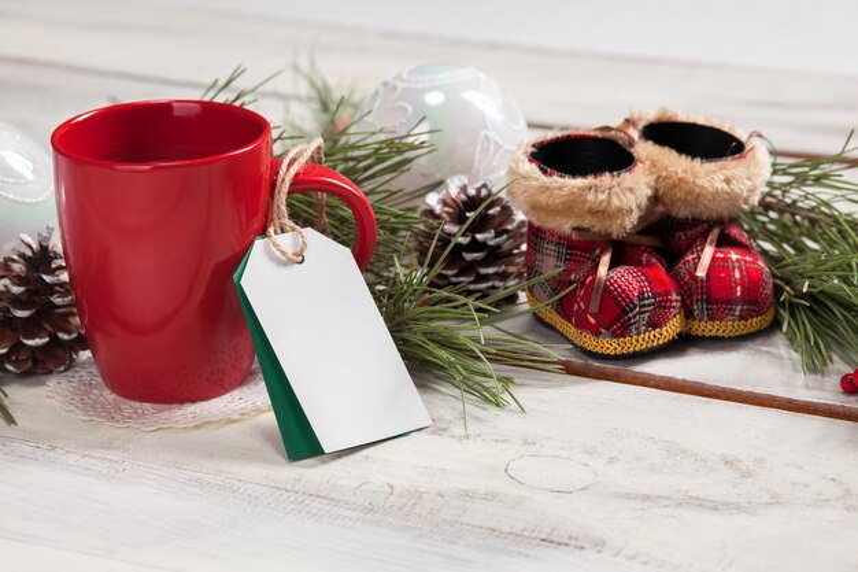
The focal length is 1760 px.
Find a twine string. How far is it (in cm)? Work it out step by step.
Location: (281, 194)
Edges: (281, 257), (302, 144)
Size in the image = sqrt((302 - 281)**2 + (257 - 144)**2) = 115 px
True size ~ 4.3 cm
Distance from the camera = focal length * true size / size in the image = 1760 * 4.3 / 115 = 65.8 cm
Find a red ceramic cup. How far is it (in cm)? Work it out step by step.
Location: (172, 237)
Edges: (158, 402), (185, 100)
Size in the image = sqrt((185 - 158)**2 + (402 - 100)**2) = 303 px
True size ~ 11.2 cm
Distance from the camera = focal length * true size / size in the image = 1760 * 11.2 / 303 = 65.1 cm
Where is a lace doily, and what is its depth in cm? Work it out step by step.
Location: (150, 414)
Edges: (48, 395), (267, 409)
Size in the image = sqrt((267 - 48)**2 + (409 - 395)**2) = 219 px
True size ~ 8.4 cm
Distance from the camera = focal length * true size / size in the image = 1760 * 8.4 / 219 = 67.5 cm
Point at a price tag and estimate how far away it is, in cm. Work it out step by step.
Location: (325, 350)
Edges: (265, 240), (369, 441)
Size in the image = sqrt((369 - 265)**2 + (441 - 240)**2) = 226 px
True size ~ 8.3 cm
Distance from the camera = focal length * true size / size in the image = 1760 * 8.3 / 226 = 64.6 cm
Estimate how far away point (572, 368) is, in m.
0.70
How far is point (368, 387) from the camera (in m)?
0.65
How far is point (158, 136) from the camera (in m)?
0.68
